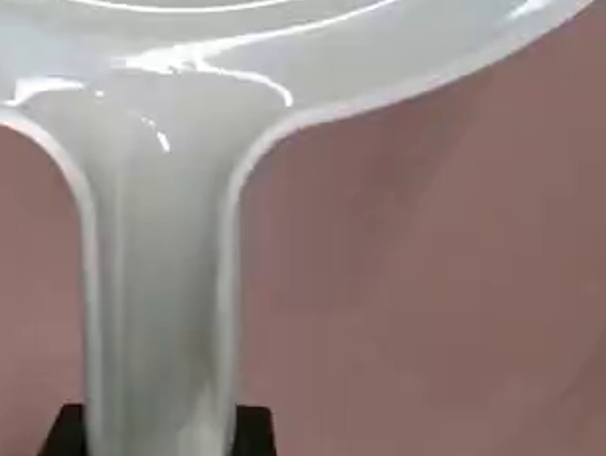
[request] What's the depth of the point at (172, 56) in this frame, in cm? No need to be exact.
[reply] 16 centimeters
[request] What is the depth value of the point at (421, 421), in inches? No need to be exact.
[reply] 22 inches
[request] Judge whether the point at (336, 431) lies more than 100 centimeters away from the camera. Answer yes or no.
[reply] No
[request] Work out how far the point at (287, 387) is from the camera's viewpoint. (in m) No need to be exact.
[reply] 0.57 meters
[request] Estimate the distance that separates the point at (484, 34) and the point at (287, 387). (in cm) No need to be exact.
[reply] 46 centimeters
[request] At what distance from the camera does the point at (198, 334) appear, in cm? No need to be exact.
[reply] 14 centimeters
